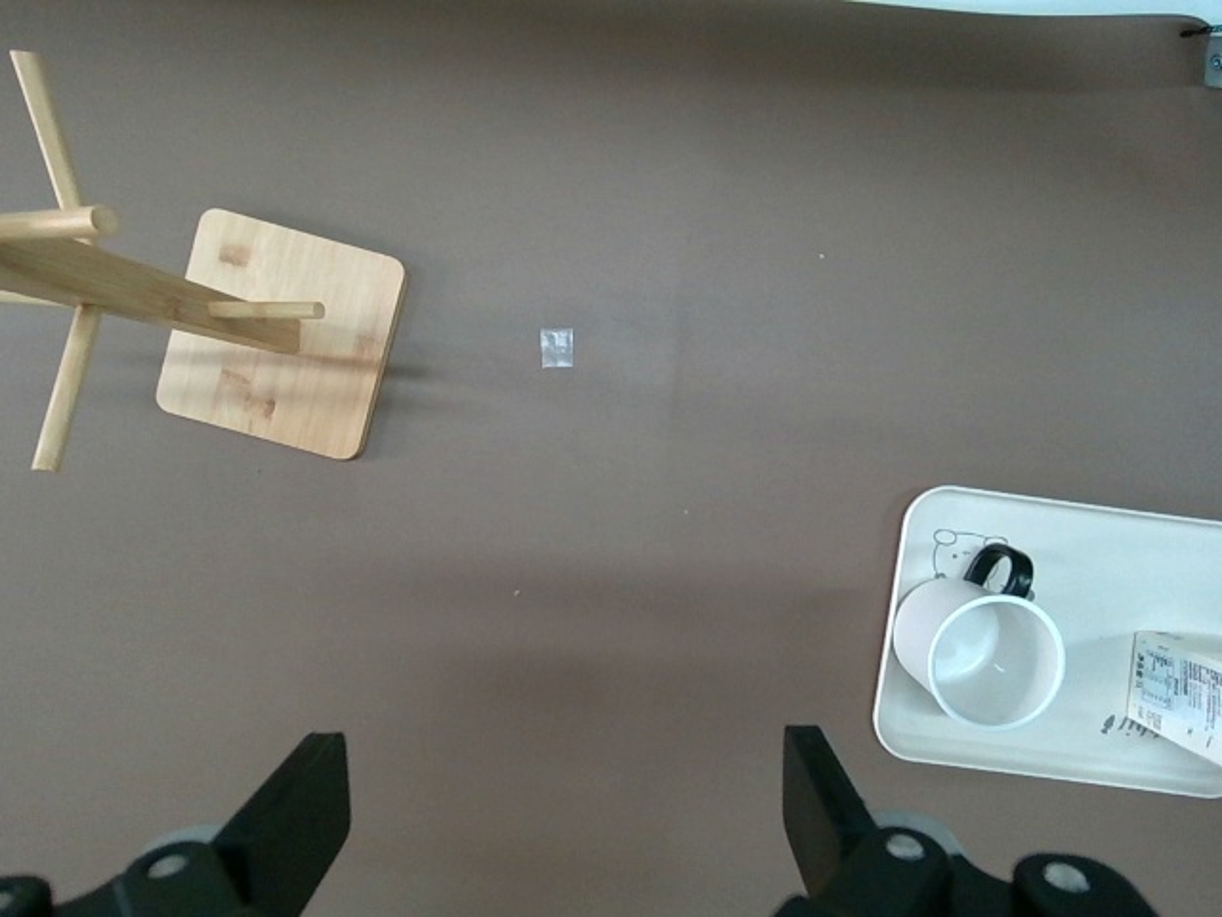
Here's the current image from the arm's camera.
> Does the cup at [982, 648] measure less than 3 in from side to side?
No.
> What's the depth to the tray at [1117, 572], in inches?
22.9 in.
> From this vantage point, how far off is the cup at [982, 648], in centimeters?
58.3 cm.
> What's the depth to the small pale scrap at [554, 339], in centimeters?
57.2 cm.
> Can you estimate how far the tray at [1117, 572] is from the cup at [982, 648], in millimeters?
123 mm.
